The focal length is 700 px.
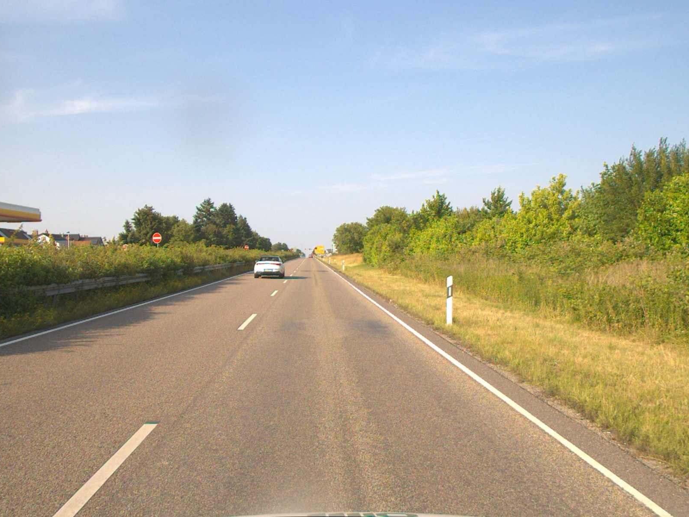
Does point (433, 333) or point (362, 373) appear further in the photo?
point (433, 333)

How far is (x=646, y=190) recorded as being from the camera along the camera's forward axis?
3345 cm

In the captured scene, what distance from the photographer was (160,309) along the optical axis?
759 inches

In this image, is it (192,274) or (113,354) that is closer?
(113,354)

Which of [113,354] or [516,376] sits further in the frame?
[113,354]

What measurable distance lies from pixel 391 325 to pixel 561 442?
9.69 metres

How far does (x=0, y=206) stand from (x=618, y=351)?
52.4 metres

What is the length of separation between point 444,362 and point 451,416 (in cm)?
347

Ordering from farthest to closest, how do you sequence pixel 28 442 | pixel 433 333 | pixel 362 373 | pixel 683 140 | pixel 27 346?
1. pixel 683 140
2. pixel 433 333
3. pixel 27 346
4. pixel 362 373
5. pixel 28 442

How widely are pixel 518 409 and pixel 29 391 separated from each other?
5336 mm

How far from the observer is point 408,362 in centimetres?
1031

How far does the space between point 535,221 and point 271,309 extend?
89.6 ft

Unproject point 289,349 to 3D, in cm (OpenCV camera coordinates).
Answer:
(-90, 142, 1139)

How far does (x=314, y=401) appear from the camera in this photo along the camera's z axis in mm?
7416

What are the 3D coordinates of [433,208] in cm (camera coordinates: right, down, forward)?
(745, -398, 5858)

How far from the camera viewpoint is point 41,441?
5626 mm

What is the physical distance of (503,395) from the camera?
313 inches

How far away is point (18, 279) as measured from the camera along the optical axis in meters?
13.7

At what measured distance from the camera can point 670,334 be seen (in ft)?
46.6

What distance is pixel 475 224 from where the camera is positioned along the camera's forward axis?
52606 mm

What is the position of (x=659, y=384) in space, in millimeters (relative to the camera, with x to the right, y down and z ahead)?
(3761, 1427, 8425)

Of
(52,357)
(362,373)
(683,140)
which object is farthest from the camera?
(683,140)

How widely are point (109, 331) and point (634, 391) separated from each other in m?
9.66
